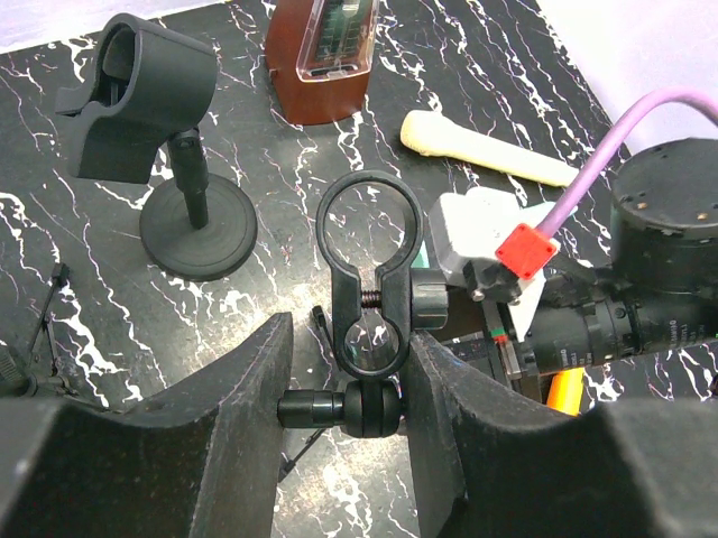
Compute the depth of the black motor housing seen at <672, 332> in camera coordinates. In inches, please. Number only.

9.1

distance from the point at <51, 202> to the black motor housing seen at <672, 332>, in inches? Number only.

19.4

how far between the point at <697, 128> and the point at <136, 49>
In inches, please. Number only.

25.9

Distance, the point at <43, 461> to the point at <677, 379>, in inches? Number only.

26.9

Find the depth of the point at <212, 43>. In inches, please. Number only.

19.1

What's farther from the viewpoint: the point at <677, 379> or the point at <51, 202>?

point at <677, 379>

Say whether the point at <697, 128> sits closer to the lens than the point at <136, 49> does.

No.

Tell me the distance from the viewpoint to the point at <43, 461>. In inches, please. Number only.

1.2

